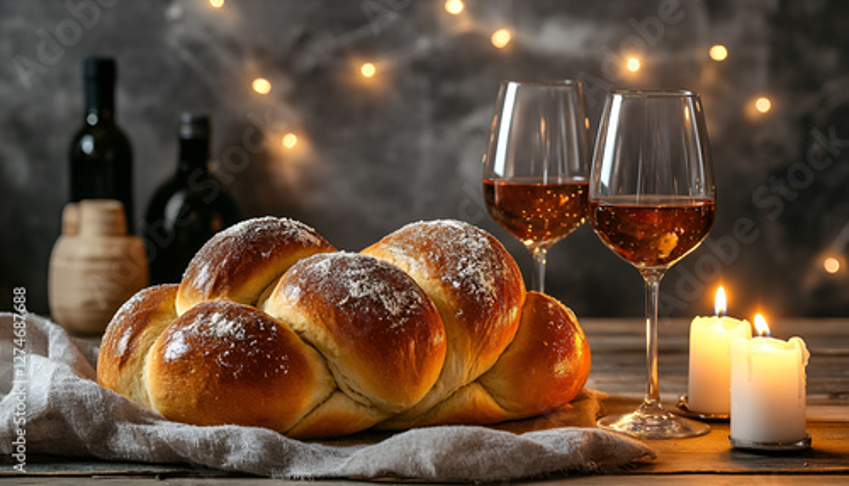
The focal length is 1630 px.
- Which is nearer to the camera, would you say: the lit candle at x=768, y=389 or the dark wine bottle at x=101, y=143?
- The lit candle.
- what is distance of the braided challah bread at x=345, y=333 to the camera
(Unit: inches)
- About 41.7 inches.
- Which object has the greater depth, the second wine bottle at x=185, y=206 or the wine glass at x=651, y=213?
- The second wine bottle.
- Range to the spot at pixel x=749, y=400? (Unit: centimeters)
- About 106.5 centimeters.
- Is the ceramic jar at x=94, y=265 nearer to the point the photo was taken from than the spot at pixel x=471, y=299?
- Nope.
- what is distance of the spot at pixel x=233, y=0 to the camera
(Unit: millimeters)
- About 1740 millimeters.
